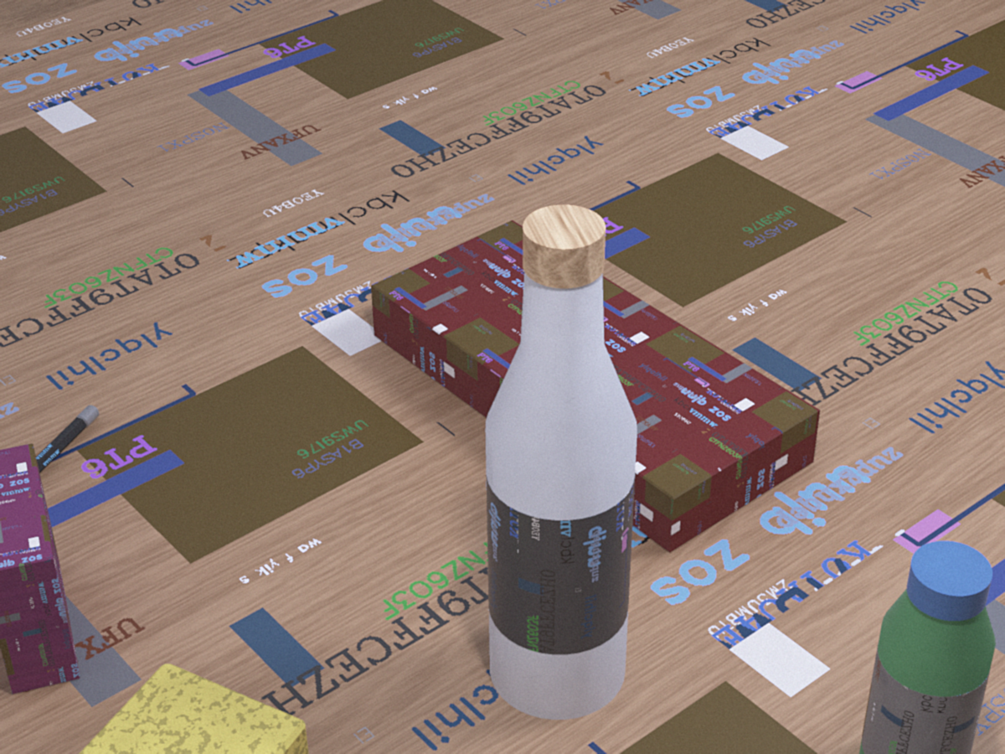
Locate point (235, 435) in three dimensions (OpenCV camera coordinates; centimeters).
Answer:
(-13.9, 3.0, 90.3)

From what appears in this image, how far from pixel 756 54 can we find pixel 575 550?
2.125 ft

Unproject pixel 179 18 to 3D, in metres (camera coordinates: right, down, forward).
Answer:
(-0.241, -0.267, 1.294)

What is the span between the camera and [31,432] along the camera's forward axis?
2.971ft

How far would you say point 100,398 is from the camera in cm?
92.8

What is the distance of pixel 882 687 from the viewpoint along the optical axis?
0.68 meters

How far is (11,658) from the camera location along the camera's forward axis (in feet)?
2.45

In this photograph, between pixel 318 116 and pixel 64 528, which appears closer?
pixel 64 528

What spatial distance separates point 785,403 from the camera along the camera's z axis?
2.831ft

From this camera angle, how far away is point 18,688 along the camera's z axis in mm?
759

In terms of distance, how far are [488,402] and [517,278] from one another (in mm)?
85

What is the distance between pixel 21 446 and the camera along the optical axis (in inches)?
30.72

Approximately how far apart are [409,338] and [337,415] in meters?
0.06

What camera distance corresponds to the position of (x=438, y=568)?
822 millimetres

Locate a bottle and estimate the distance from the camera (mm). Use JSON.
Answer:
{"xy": [932, 657], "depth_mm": 656}

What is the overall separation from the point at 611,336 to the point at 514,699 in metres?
0.23

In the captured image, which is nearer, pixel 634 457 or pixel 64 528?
pixel 634 457

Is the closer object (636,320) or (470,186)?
(636,320)
